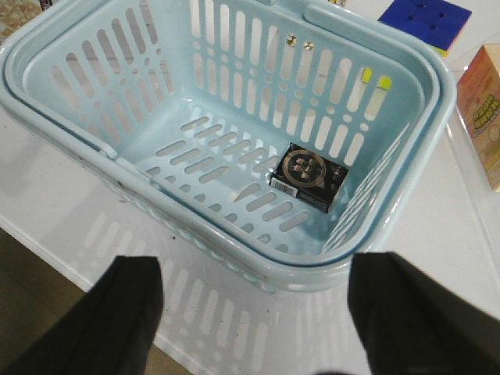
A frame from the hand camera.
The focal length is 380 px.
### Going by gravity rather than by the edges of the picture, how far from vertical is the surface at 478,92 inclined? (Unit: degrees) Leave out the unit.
1

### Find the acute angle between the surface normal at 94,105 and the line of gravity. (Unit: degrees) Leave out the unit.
84

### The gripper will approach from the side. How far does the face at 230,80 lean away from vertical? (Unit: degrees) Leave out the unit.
4

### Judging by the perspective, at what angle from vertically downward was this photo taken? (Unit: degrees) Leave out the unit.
28

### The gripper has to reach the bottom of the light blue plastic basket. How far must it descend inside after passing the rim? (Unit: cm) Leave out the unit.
18

